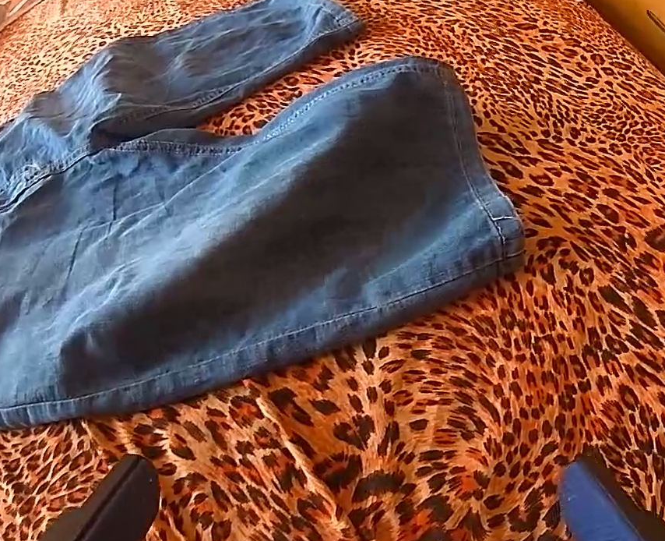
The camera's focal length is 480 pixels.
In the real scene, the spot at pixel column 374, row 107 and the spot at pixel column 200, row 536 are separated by 29.3 cm, point to point.
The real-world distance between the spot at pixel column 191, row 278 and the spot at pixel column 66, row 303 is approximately 10.5 cm.
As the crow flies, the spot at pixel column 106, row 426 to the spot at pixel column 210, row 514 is 8.8 cm.
